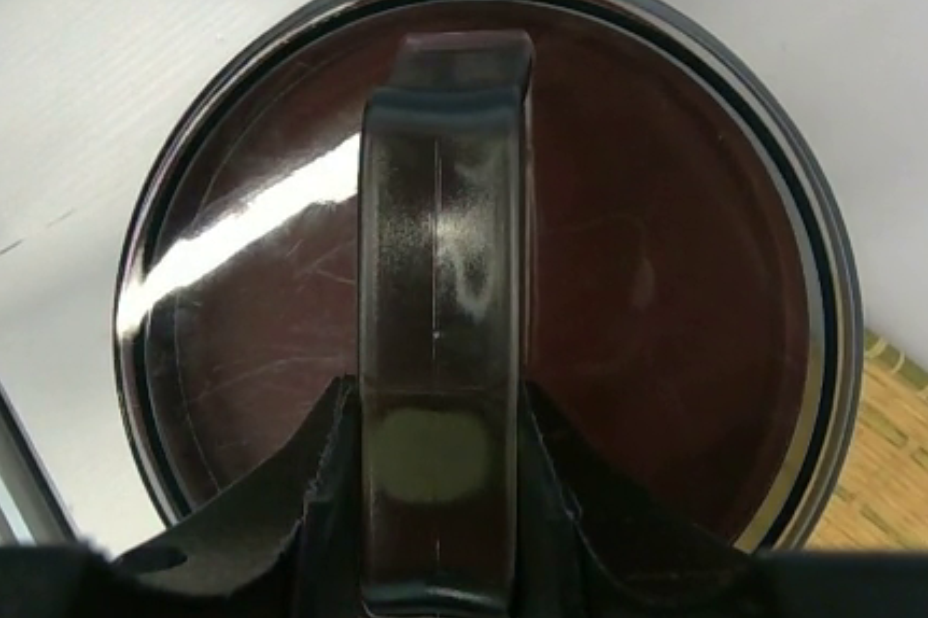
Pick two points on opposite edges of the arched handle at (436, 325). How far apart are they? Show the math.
True size ≈ 2.3 cm
Edge pixels: (360, 324), (521, 327)
Size in the image = √((521 - 360)² + (327 - 324)²) = 161 px
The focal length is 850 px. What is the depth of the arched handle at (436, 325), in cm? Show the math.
Distance = focal length · true size / size in the image = 850 · 2.3 / 161 = 12.1 cm
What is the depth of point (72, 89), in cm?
43.9
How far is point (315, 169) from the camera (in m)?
0.162
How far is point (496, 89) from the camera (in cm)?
12.3
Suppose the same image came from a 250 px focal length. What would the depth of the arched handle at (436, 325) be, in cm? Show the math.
Distance = focal length · true size / size in the image = 250 · 2.3 / 161 = 3.6 cm
